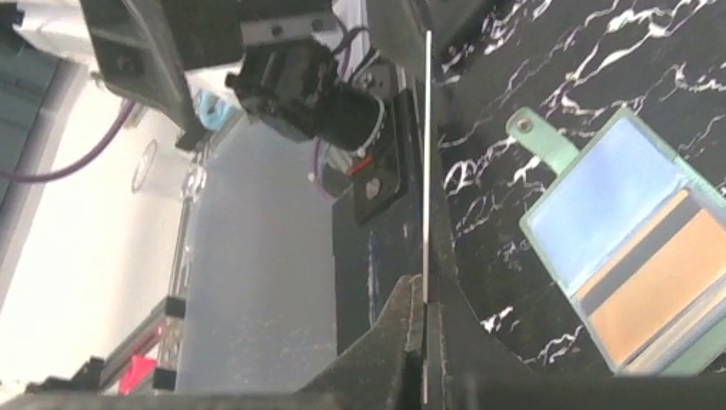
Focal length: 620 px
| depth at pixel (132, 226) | 2.47 m |
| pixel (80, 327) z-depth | 2.18 m |
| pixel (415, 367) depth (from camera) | 0.09 m |
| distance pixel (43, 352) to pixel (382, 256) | 1.90 m |
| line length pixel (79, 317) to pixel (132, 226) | 0.41 m |
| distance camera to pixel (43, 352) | 2.09 m |
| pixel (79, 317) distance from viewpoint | 2.20 m |
